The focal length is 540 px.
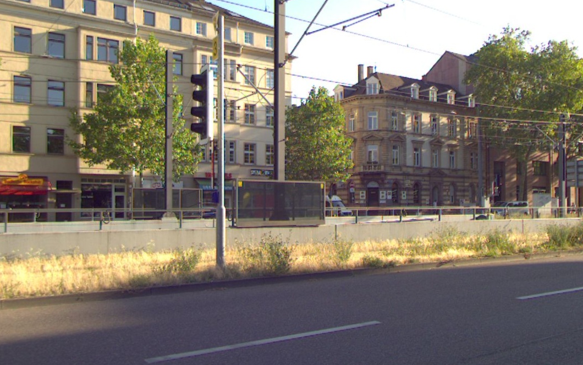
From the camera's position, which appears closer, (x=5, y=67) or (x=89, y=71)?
(x=5, y=67)

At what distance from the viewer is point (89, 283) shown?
7.81 metres

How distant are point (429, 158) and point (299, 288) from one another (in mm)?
60335

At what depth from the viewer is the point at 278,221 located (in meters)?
15.2

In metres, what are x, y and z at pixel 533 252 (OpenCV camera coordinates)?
(6.24, 1.75, 14.10)

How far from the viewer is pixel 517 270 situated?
1087 cm

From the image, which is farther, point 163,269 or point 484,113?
point 484,113

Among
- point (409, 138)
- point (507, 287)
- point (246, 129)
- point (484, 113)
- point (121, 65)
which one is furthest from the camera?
point (409, 138)

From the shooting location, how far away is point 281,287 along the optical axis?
28.0 feet

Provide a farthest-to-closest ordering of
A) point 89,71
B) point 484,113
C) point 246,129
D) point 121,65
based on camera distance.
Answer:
1. point 484,113
2. point 246,129
3. point 89,71
4. point 121,65

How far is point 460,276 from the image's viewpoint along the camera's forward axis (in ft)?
32.8

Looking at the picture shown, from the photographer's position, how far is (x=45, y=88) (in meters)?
41.2

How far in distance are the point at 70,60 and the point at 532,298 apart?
38734 mm

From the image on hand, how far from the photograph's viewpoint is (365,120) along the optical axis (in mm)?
61484

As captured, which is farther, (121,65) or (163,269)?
(121,65)

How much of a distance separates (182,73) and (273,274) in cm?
3802

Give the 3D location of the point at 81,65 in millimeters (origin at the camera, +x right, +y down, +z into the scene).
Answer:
(-15389, -8210, 39460)

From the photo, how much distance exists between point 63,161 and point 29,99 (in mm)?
4659

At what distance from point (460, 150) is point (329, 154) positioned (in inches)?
1208

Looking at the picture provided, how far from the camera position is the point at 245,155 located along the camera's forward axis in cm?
4833

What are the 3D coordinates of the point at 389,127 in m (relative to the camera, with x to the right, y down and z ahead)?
(10.97, -5.94, 61.25)

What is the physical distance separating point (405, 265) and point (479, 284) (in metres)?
2.30

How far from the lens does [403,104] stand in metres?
62.9
